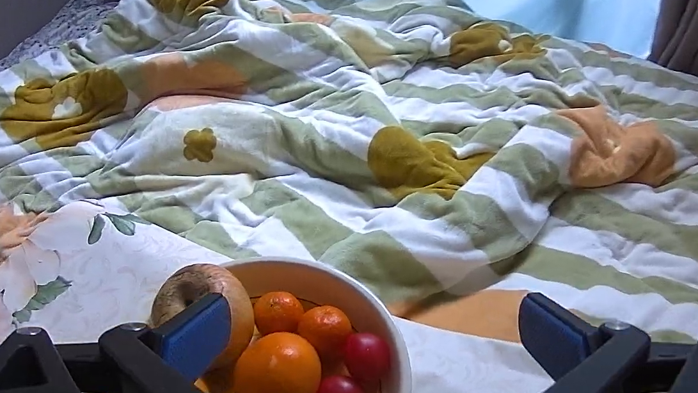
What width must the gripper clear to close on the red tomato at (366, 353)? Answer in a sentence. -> The true width of the red tomato at (366, 353) is 3.0 centimetres.
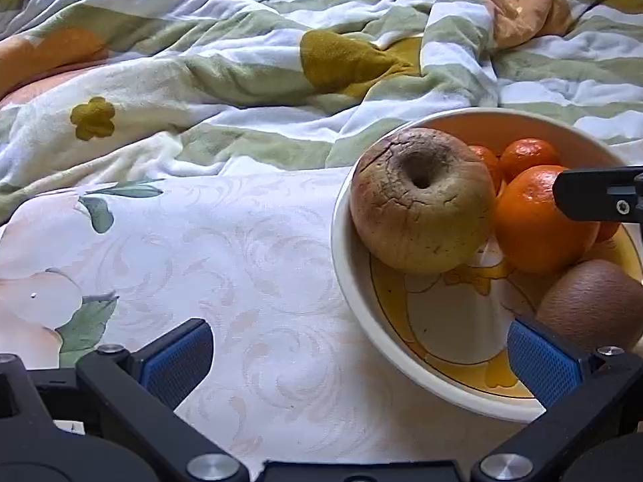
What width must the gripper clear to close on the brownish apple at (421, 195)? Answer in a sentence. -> The true width of the brownish apple at (421, 195) is 6.7 centimetres.
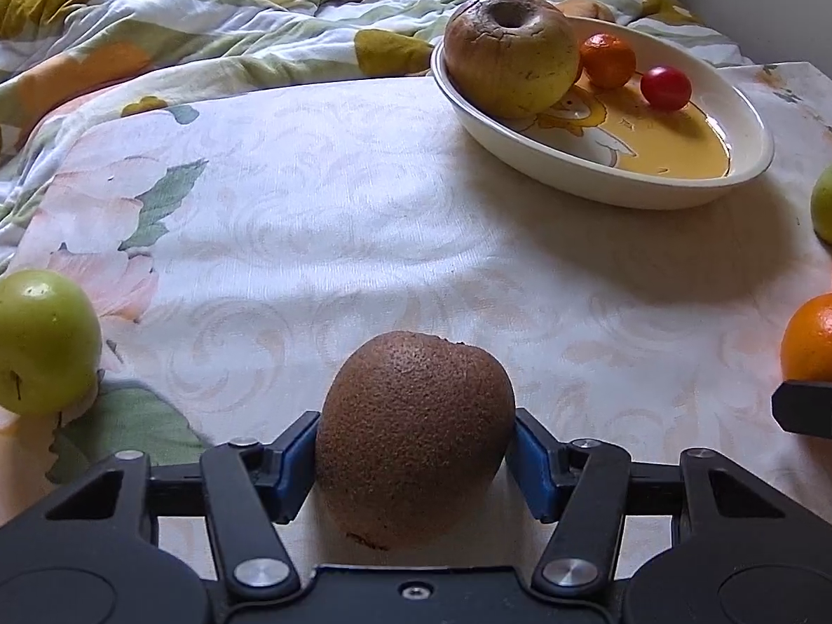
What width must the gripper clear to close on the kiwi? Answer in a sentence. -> The true width of the kiwi is 4.5 centimetres.
